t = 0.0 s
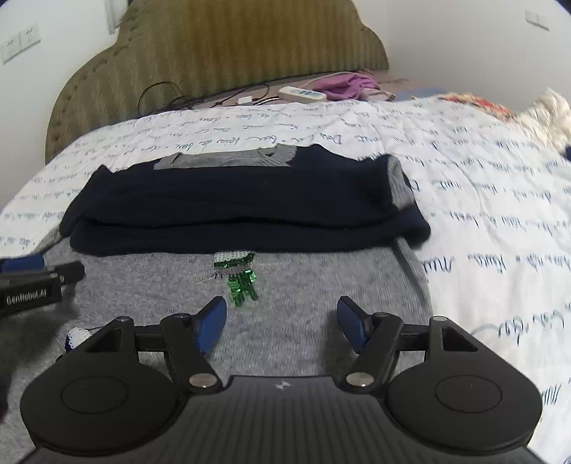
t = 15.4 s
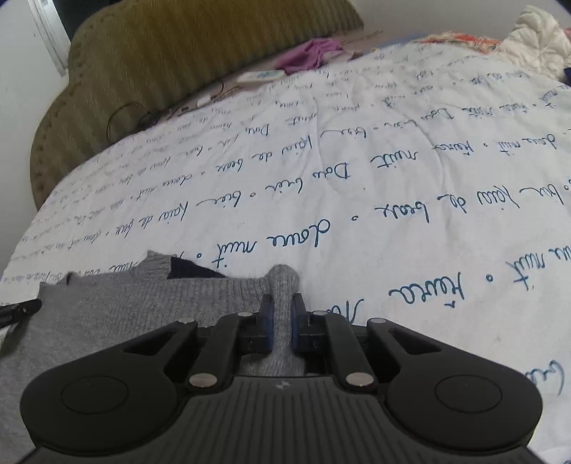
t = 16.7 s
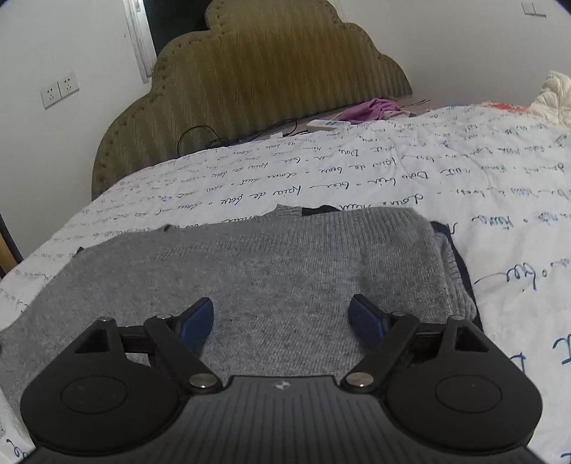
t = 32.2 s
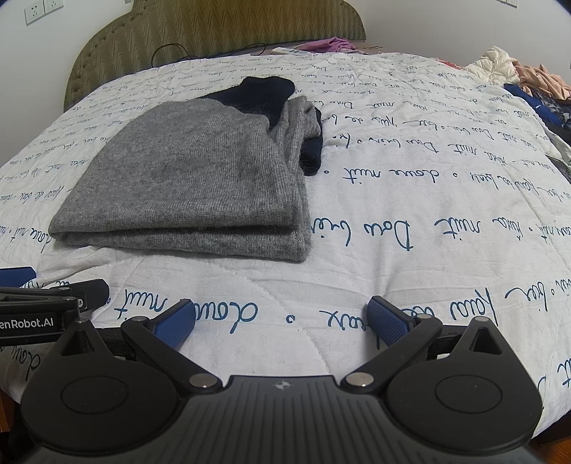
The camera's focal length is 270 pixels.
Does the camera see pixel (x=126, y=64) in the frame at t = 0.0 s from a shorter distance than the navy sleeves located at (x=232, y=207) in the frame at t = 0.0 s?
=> no
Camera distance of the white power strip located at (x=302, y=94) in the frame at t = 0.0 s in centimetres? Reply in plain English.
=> Seen from the camera, the white power strip located at (x=302, y=94) in the frame at t = 0.0 s lies at a depth of 77 cm.
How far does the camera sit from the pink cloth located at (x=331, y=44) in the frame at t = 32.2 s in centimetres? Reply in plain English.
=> The image puts the pink cloth located at (x=331, y=44) in the frame at t = 32.2 s at a depth of 87 cm.
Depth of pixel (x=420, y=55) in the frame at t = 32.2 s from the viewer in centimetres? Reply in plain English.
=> The camera is separated from pixel (x=420, y=55) in the frame at t = 32.2 s by 146 cm.
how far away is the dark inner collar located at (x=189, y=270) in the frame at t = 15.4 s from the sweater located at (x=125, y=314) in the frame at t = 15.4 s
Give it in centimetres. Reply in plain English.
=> In the real scene, the sweater located at (x=125, y=314) in the frame at t = 15.4 s and the dark inner collar located at (x=189, y=270) in the frame at t = 15.4 s are separated by 6 cm, point to point.
